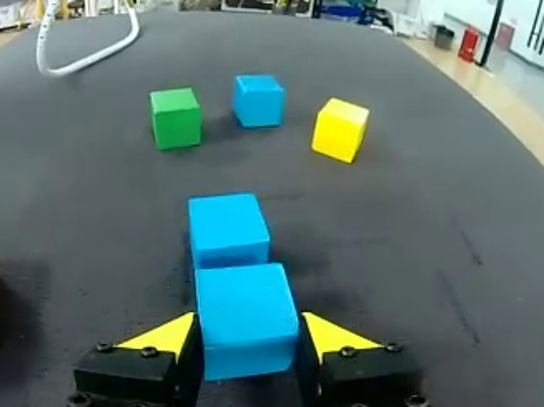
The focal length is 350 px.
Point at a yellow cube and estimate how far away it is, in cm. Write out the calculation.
Pixel: (341, 120)
Edge pixels: (331, 155), (348, 103)
Apparent size = √((348 − 331)² + (155 − 103)²) = 55 px
Real size ≈ 3.9 cm
Distance from the camera = focal length × real size / apparent size = 350 × 3.9 / 55 = 24.8 cm
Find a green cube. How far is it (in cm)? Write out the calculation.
Pixel: (175, 107)
Edge pixels: (151, 122), (200, 115)
Apparent size = √((200 − 151)² + (122 − 115)²) = 49 px
Real size ≈ 3.2 cm
Distance from the camera = focal length × real size / apparent size = 350 × 3.2 / 49 = 22.9 cm
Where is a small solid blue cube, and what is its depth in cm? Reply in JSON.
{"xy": [248, 319], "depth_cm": 10.0}
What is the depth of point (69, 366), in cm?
11.2
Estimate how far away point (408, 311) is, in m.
0.149
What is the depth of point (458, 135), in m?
0.298
